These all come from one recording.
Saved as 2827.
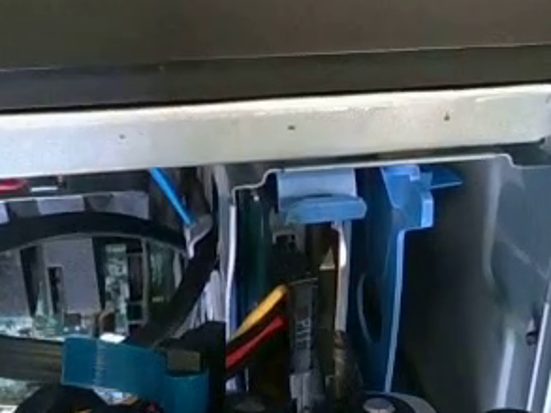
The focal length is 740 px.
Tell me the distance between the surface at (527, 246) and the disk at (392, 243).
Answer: 3.2 centimetres.
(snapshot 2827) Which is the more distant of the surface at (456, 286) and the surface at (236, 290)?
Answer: The surface at (456, 286).
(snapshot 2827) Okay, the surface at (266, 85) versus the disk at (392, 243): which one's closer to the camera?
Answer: The surface at (266, 85).
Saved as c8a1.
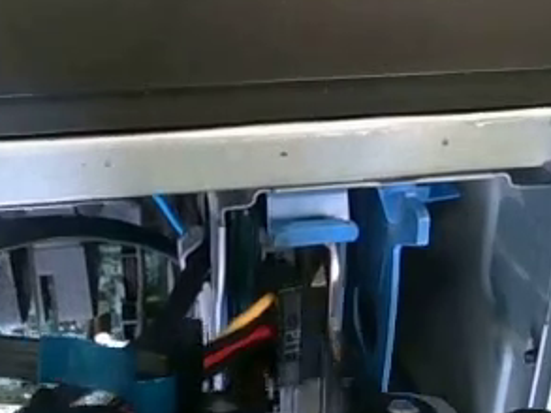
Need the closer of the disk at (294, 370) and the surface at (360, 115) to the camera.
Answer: The surface at (360, 115).
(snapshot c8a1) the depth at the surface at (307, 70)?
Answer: 11.5 centimetres.
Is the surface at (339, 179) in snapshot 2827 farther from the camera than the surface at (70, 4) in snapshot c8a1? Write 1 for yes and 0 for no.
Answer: 1
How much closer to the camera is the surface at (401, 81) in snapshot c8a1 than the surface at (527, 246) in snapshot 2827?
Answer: 6.1 centimetres.
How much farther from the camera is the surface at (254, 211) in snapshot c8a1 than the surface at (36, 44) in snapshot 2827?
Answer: 3.9 centimetres.
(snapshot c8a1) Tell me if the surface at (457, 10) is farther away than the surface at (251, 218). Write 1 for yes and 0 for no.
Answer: 0
